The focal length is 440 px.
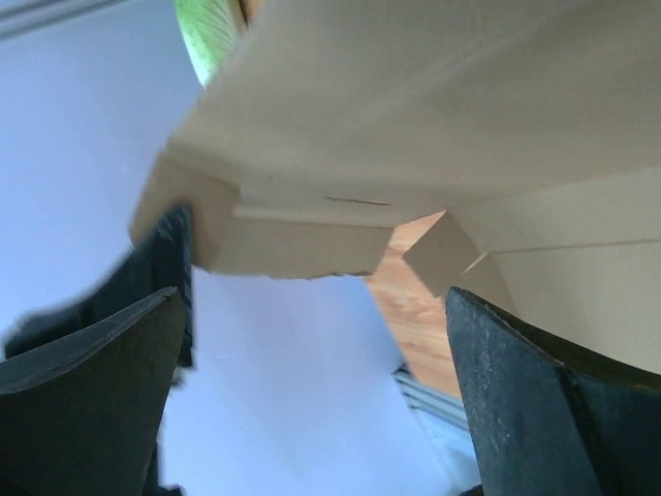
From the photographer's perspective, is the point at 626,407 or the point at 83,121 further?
the point at 83,121

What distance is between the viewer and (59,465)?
0.254ft

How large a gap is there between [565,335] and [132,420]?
389 millimetres

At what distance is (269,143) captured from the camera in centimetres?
23.2

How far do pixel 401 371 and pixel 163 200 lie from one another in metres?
0.61

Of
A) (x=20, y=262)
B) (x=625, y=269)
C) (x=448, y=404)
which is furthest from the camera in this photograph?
(x=448, y=404)

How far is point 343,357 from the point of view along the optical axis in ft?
2.43

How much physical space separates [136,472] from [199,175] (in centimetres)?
19.1

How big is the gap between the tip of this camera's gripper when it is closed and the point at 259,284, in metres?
0.54

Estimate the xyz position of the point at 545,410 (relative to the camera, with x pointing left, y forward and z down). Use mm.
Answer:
(-41, 85, 31)

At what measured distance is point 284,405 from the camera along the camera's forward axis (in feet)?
2.28

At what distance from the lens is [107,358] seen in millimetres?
95

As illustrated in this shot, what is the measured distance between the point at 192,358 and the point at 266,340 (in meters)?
0.43

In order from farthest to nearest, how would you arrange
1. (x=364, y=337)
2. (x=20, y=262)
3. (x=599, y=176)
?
(x=364, y=337) → (x=20, y=262) → (x=599, y=176)

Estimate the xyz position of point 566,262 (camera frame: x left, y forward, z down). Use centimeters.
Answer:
(-19.0, 36.2, 1.2)

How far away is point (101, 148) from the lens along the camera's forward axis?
0.58 meters

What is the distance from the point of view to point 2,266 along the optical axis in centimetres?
52.8

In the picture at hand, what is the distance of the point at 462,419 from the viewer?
669 millimetres

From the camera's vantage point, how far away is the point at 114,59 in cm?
58.3

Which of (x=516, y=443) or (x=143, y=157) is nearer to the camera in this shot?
(x=516, y=443)

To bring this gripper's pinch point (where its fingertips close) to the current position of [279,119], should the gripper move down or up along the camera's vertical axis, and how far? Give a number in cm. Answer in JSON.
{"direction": "up", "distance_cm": 7.8}

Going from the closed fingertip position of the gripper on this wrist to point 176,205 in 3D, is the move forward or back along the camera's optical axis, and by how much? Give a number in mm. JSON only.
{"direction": "forward", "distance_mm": 116}

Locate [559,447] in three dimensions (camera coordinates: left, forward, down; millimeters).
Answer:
(-41, 80, 36)

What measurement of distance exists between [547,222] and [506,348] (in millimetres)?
288

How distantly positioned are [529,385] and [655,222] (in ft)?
0.87

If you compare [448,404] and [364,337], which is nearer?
[448,404]

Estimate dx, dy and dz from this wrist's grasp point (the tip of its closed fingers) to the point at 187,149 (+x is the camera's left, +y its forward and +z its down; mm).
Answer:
(68, 94, -72)
